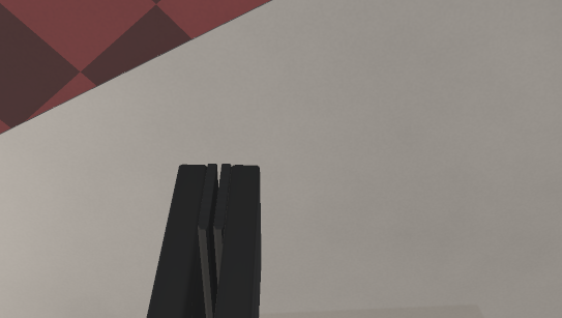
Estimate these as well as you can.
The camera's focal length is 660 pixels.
Measured from the camera, the spot at 231,25 is 0.15 m away.
Measured from the camera, the spot at 384,238 is 0.19 m away.
Measured from the camera, the spot at 423,169 is 0.17 m away.
Measured from the camera, the spot at 331,136 is 0.17 m away.
Measured from the camera, the spot at 229,135 is 0.17 m away.
